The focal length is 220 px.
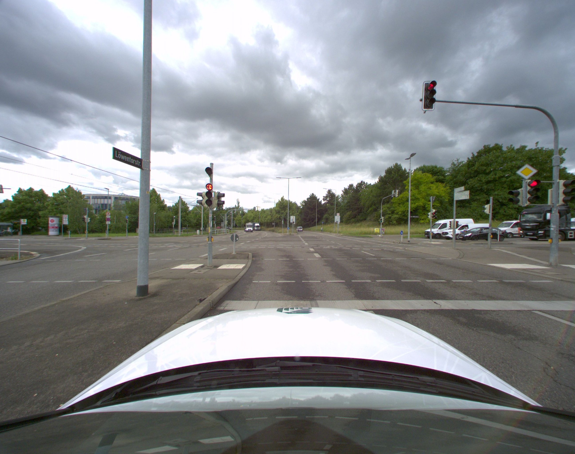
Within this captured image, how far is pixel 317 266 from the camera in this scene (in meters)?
8.28

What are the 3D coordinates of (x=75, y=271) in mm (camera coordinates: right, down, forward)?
(-7744, 1604, 7694)

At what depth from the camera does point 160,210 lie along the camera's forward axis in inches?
2044

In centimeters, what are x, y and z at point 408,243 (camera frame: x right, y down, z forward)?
(1059, 159, 1956)

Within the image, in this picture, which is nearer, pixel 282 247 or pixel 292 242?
pixel 282 247

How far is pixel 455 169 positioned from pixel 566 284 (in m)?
59.1

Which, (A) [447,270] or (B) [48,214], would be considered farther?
(B) [48,214]

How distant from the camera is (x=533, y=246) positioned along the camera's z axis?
1411cm

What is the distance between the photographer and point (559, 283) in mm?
5561

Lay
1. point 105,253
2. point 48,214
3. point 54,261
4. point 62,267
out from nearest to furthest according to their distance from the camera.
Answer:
point 62,267, point 54,261, point 105,253, point 48,214

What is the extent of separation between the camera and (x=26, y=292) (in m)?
5.13

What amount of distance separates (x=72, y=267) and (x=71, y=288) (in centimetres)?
423

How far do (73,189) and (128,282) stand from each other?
2277 inches

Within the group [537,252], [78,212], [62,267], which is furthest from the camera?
[78,212]

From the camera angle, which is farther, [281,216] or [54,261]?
[281,216]

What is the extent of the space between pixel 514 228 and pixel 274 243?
31299mm

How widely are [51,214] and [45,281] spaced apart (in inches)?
2696

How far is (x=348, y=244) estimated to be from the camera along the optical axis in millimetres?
18937

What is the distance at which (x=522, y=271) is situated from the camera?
6.98m

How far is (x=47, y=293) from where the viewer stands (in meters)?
5.12

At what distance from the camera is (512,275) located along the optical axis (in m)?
6.51

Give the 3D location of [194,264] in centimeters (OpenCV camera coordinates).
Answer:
(-384, 153, 853)

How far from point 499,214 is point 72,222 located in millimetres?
86287
